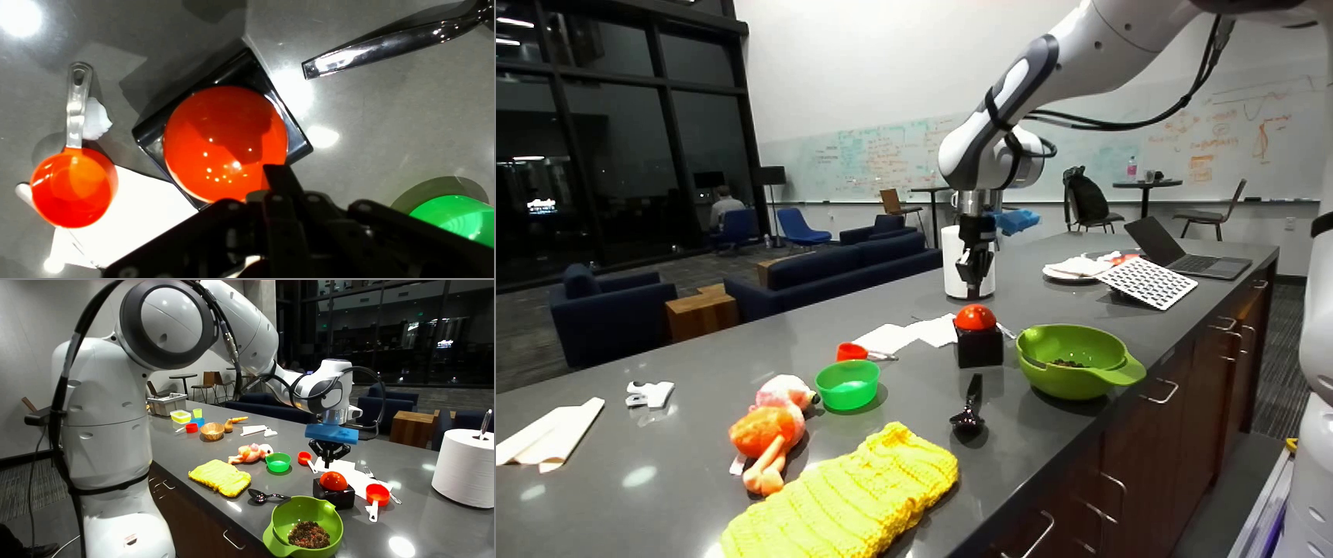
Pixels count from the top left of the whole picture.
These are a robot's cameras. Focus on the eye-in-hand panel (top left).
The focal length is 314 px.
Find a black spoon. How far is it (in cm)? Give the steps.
Position in the image: (393, 45)
Edge pixels: (397, 31), (405, 53)
Apparent size = sqrt((405 - 397)^2 + (53 - 31)^2) = 23 px
Physical size ≈ 1.9 cm
Depth = focal length * physical size / apparent size = 314 * 1.9 / 23 = 25.9 cm
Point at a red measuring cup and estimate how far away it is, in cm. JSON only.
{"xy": [74, 190], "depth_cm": 32.7}
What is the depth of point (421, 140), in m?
0.322
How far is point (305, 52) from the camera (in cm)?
28.1
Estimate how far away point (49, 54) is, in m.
0.278
